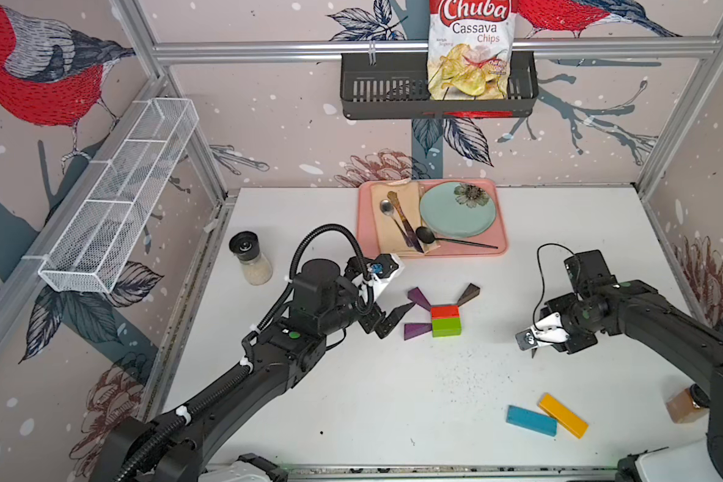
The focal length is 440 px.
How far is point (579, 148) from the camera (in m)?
1.18
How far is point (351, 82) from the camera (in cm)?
95.6
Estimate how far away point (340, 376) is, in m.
0.90
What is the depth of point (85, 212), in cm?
72.4
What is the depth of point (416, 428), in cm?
83.8
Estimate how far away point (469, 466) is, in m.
0.81
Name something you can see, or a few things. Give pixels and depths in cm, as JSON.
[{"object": "teal rectangular block", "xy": [521, 416], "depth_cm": 84.1}, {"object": "yellow rectangular block", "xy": [562, 415], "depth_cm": 84.4}, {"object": "green rectangular block", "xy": [440, 325], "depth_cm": 94.8}, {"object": "dark brown wedge", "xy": [472, 291], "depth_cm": 99.3}, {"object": "beige cloth napkin", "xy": [392, 243], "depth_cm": 110.3}, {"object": "glass shaker black lid", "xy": [245, 245], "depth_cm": 97.1}]
